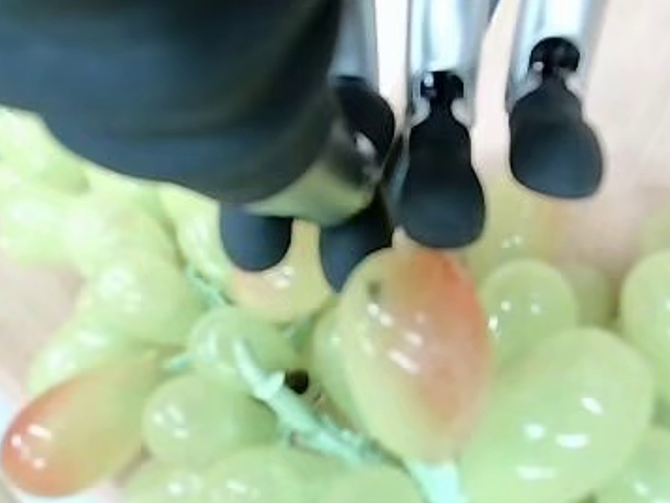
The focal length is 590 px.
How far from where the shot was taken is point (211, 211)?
13.3 cm

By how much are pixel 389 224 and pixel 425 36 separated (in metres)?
0.038

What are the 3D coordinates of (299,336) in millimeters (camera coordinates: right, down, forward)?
(-8, 19, 131)

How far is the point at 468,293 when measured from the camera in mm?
92

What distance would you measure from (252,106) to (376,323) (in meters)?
0.042

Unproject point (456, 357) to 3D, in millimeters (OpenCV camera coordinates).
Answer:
(18, 16, 87)

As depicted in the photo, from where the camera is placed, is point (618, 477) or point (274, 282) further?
point (274, 282)

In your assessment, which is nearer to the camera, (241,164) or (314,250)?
(241,164)

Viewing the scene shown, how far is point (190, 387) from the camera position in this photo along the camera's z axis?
126 millimetres

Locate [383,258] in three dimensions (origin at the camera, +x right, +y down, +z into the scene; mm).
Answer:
(8, 1, 96)

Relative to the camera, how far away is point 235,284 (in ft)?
0.433

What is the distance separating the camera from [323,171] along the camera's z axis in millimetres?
80

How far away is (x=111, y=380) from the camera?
0.133 metres

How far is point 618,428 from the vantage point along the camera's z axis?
8.7 cm

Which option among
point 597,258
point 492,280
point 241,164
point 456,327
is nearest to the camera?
point 241,164

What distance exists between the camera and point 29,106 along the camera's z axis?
0.051m

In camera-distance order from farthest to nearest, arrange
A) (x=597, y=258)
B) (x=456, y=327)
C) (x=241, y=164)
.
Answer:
1. (x=597, y=258)
2. (x=456, y=327)
3. (x=241, y=164)

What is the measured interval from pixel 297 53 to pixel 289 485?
0.090m

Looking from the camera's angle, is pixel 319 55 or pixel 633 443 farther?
pixel 633 443

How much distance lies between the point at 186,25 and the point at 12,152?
0.140 meters

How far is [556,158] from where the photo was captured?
3.74 inches

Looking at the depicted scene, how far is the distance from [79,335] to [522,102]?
0.366 feet

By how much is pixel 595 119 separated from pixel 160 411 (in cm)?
12.1
